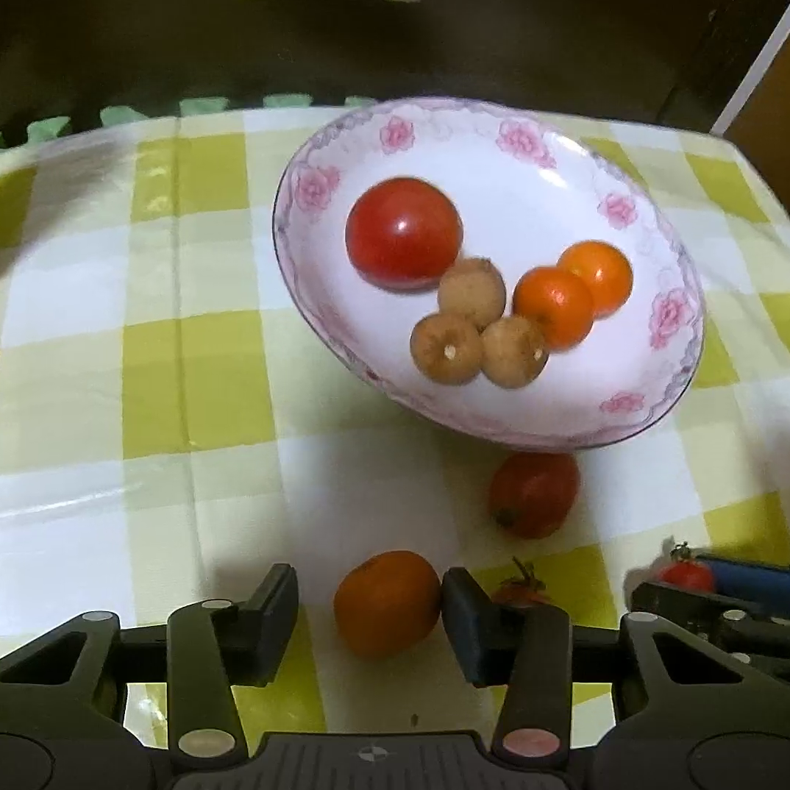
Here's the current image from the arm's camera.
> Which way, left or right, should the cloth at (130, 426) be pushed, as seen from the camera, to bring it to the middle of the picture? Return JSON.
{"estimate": "right"}
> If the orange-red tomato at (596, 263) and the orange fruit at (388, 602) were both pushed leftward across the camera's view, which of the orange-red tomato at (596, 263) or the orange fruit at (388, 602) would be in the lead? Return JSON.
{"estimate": "the orange fruit"}
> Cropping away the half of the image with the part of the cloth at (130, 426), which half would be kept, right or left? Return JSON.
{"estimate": "right"}
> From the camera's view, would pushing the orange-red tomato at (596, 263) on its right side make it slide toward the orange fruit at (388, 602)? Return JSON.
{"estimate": "yes"}
